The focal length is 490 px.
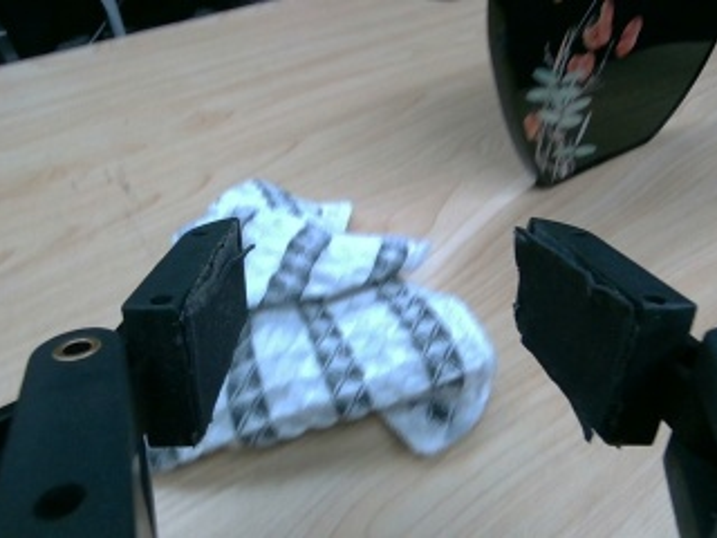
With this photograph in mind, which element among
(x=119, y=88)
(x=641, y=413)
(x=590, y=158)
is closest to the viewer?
(x=641, y=413)

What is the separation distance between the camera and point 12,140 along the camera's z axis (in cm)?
32.9

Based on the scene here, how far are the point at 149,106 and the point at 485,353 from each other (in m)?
0.313

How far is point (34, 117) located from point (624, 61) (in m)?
0.392

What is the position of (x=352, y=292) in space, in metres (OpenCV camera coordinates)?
(-0.002, 0.009, 0.194)

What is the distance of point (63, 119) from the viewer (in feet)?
1.139

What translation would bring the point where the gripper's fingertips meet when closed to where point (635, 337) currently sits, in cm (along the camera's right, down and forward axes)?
(3.9, 1.5, -3.4)

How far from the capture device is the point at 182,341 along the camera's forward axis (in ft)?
0.243

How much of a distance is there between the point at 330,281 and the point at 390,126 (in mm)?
190

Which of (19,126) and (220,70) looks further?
(220,70)

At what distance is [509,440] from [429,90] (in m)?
0.280

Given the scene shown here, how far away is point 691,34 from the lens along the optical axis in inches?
11.23

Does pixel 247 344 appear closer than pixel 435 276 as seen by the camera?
Yes

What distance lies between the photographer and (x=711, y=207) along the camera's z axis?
289mm

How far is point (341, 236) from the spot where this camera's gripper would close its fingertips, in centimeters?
10.1

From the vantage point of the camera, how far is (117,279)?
0.803 ft

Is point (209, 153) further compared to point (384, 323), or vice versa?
point (209, 153)

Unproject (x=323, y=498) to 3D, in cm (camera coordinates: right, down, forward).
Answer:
(-1.3, 8.4, 17.6)

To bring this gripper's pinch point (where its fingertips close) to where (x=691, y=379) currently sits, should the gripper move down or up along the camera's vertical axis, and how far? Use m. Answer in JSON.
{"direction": "down", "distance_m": 0.020}

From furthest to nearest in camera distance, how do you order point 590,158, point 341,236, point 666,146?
point 666,146 > point 590,158 > point 341,236

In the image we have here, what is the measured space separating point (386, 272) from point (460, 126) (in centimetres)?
18.7

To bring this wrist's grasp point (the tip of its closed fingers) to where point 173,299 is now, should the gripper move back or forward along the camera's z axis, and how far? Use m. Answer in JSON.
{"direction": "back", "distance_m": 0.033}

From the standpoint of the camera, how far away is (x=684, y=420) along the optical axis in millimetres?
71

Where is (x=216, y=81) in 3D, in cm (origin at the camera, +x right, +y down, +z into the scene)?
(-11.4, -15.0, 38.7)

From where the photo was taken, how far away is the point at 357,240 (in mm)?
206

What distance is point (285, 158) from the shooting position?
31.8 cm

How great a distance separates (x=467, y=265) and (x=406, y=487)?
11.9 centimetres
